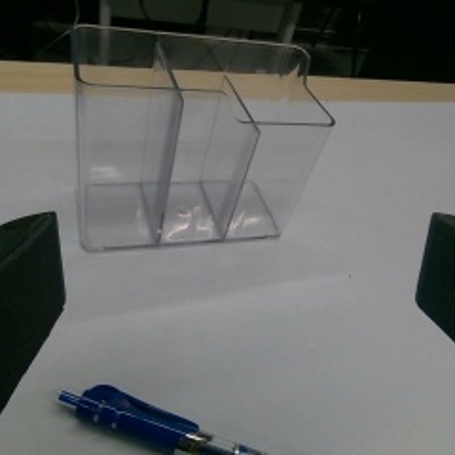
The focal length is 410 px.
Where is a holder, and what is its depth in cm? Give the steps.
Position in the image: (203, 124)
Edge pixels: (77, 138), (329, 129)
Apparent size = √((329 - 77)² + (138 - 129)²) = 252 px
Actual size ≈ 13.0 cm
Depth = focal length × actual size / apparent size = 410 × 13.0 / 252 = 21.2 cm
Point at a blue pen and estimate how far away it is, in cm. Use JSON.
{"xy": [107, 408], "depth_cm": 16.8}
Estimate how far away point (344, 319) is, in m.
0.236
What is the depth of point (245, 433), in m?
0.180
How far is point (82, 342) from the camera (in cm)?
19.5
